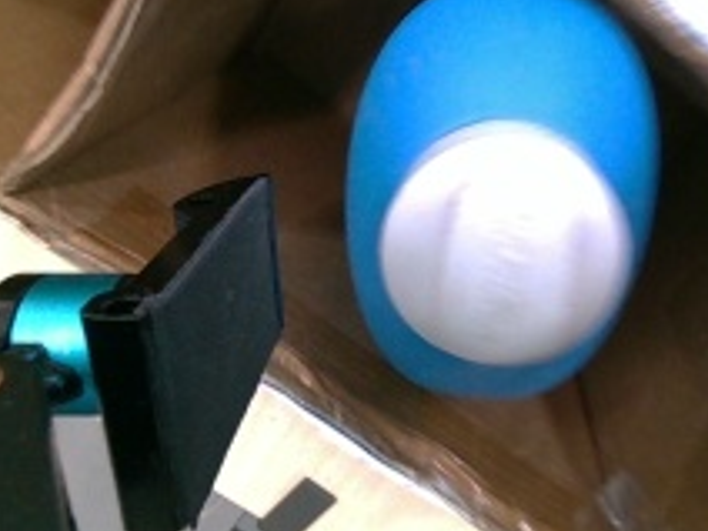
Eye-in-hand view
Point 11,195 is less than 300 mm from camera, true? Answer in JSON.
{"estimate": true}
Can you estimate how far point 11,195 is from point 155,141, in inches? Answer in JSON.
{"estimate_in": 2.0}
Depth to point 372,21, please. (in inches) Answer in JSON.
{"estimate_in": 10.7}
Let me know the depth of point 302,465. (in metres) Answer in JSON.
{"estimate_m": 0.382}
